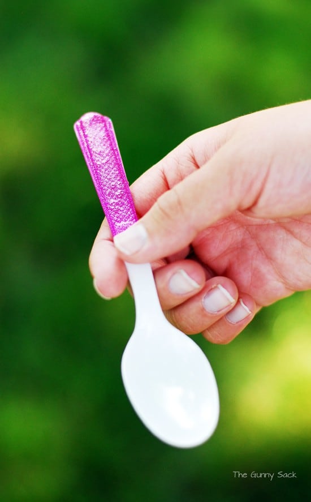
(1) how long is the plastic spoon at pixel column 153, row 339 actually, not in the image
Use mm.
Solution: 140 millimeters
